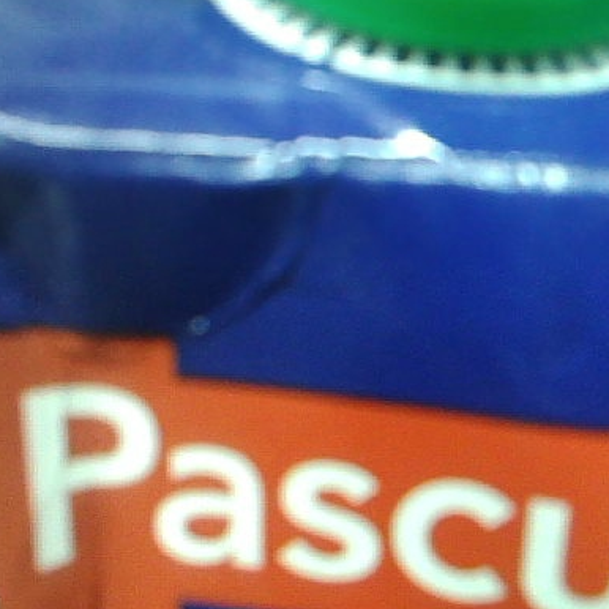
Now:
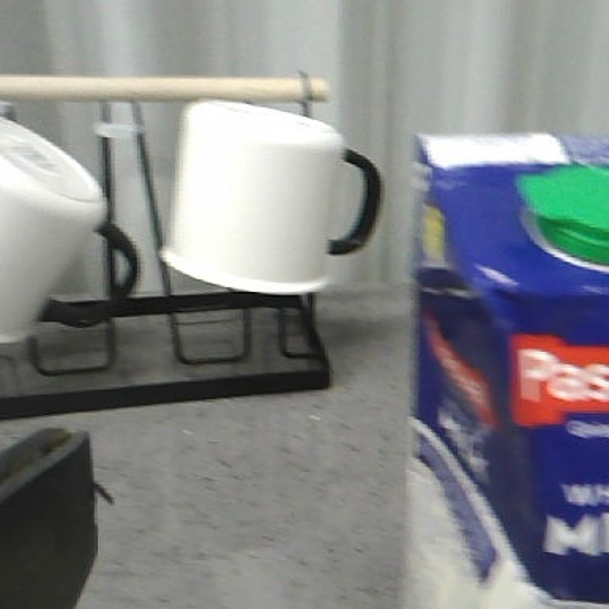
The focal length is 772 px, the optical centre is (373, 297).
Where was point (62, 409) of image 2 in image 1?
hidden
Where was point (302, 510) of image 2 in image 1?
hidden
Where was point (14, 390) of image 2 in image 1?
out of view
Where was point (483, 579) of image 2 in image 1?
out of view
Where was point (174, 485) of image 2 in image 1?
hidden
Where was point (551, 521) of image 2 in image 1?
out of view
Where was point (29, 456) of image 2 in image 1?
on the gripper
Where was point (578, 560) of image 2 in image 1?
out of view
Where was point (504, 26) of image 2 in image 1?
out of view
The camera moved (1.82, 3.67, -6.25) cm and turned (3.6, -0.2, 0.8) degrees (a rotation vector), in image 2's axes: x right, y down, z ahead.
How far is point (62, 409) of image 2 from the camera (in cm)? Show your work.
Same point in image 1: hidden, so can't triangulate
Estimated depth ≈ 45.0 cm
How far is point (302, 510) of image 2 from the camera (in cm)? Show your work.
Same point in image 1: hidden, so can't triangulate
Estimated depth ≈ 38.4 cm
